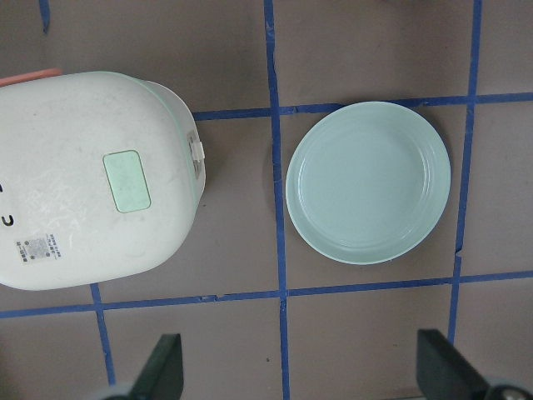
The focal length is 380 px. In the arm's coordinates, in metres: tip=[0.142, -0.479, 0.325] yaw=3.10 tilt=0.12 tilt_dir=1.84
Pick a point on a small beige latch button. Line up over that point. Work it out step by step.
Small beige latch button: pixel (196, 147)
Where the gripper would land: (268, 192)
Error right in the picture ≈ -0.072 m
Error up in the picture ≈ 0.064 m
Picture right, in the arm's axes = (cos(yaw), sin(yaw)) = (cos(3.10), sin(3.10)) = (-0.999, 0.042)
Picture up, in the arm's axes = (-sin(yaw), cos(yaw)) = (-0.042, -0.999)
Move = error right × picture right + error up × picture up = -0.072 × (-0.999, 0.042) + 0.064 × (-0.042, -0.999) = (0.069, -0.067) m
New position = tip + move = (0.142, -0.479) + (0.069, -0.067) = (0.211, -0.546) m
Length of the move = √(0.069² + (-0.067)²) = 0.096 m
Lined up to begin with (within 0.02 m)? 0.096 ≥ 0.02, so no
